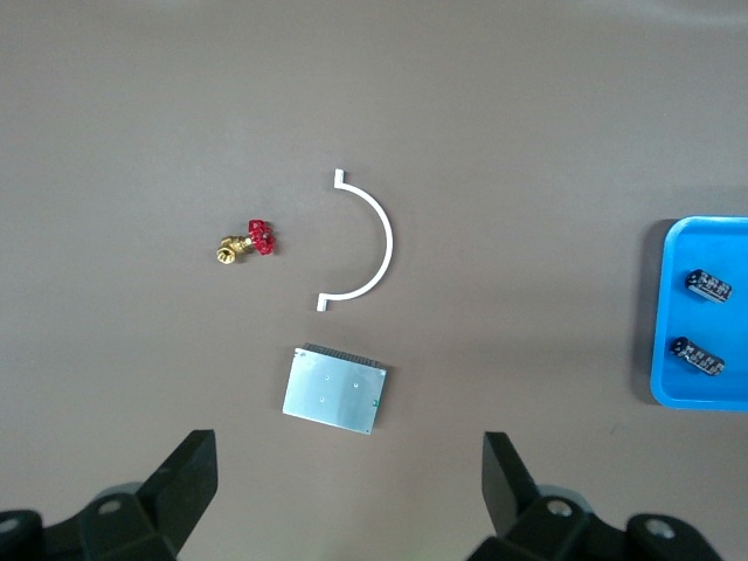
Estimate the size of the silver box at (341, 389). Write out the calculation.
True size: about 12.9 cm
Opposite edges: (290, 376), (379, 399)
Size in pixels = sqrt((379 - 290)^2 + (399 - 376)^2) = 92 px
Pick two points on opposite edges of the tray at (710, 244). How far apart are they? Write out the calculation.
True size: about 26.1 cm
Opposite edges: (699, 216), (699, 408)
Size in pixels = 408 - 216 = 192 px
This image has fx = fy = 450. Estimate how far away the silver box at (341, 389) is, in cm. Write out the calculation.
Depth = focal length * true size / size in pixels = 450 * 12.9 / 92 = 63.1 cm
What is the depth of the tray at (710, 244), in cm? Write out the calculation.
Depth = focal length * true size / size in pixels = 450 * 26.1 / 192 = 61.2 cm
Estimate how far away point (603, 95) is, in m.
0.605
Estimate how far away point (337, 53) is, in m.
0.616
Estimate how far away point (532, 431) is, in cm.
66.5
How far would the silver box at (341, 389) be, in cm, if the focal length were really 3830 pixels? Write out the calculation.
Depth = focal length * true size / size in pixels = 3830 * 12.9 / 92 = 537.0 cm
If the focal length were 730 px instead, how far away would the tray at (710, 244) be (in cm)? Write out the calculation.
Depth = focal length * true size / size in pixels = 730 * 26.1 / 192 = 99.2 cm
